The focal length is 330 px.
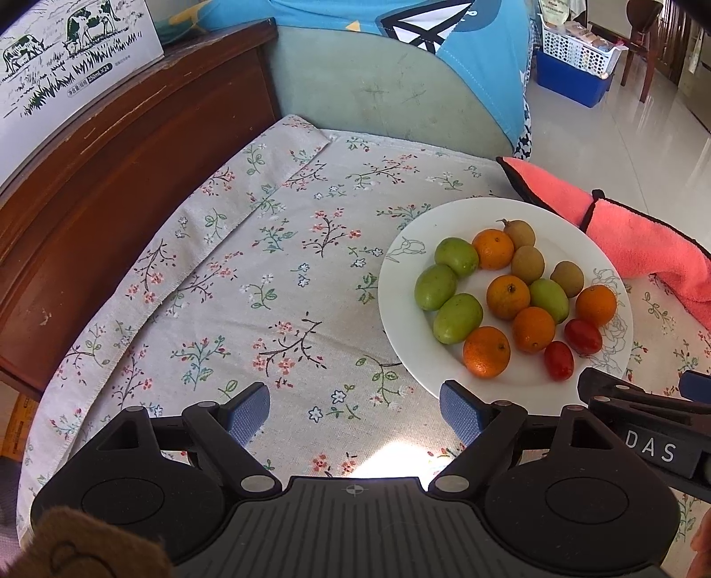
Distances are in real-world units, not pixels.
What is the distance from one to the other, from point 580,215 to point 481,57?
0.19m

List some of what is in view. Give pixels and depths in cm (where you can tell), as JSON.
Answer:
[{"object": "folded pink towel", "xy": [640, 240]}, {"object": "white plate", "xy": [400, 311], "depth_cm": 22.7}, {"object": "milk carton box", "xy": [58, 58]}, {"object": "dark wooden cabinet", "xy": [111, 178], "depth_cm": 21.3}]

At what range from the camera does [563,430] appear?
0.07 m

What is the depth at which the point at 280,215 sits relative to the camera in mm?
320

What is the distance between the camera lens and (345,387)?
21.3 centimetres

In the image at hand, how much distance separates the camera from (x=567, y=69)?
1.02 metres

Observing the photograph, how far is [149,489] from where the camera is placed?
51 mm

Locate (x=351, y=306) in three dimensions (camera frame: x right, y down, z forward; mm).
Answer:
(-4, -1, 247)

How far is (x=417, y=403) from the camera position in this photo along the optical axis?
0.657ft

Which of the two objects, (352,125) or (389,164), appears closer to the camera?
(389,164)

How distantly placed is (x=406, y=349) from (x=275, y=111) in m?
0.38

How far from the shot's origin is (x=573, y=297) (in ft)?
0.71

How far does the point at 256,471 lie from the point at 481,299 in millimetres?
208

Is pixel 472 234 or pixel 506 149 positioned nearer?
pixel 472 234

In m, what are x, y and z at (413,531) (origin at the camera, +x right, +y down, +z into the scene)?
(0.010, 0.039, 0.048)

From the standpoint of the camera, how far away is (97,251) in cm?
22.3

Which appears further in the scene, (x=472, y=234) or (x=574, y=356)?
(x=472, y=234)

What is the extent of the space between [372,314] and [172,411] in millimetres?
170
